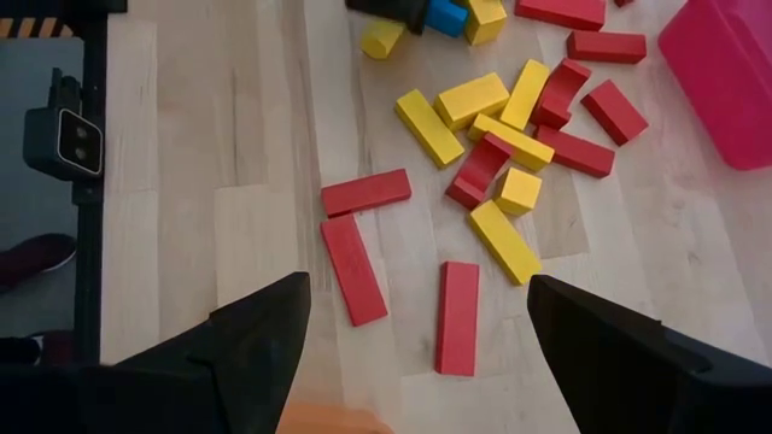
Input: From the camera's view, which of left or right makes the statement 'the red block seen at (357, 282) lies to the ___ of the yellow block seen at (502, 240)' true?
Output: left
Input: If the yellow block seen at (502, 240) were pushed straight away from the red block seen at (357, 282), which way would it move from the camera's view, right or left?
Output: right
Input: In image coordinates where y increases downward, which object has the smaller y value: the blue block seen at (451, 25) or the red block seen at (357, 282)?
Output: the blue block
